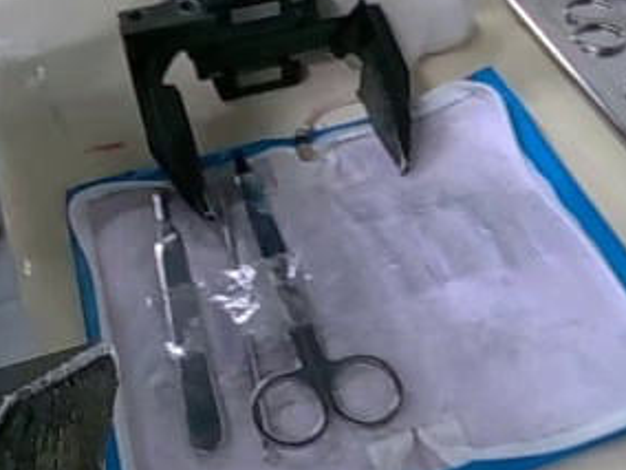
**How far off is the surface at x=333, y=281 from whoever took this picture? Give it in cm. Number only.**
29.5

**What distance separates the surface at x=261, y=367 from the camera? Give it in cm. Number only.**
26.9

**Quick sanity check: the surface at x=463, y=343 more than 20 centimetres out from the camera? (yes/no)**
yes

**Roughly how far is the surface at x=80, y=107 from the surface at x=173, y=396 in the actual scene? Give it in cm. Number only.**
17.0

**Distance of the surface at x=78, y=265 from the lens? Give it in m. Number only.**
0.313

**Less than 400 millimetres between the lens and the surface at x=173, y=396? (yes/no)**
yes

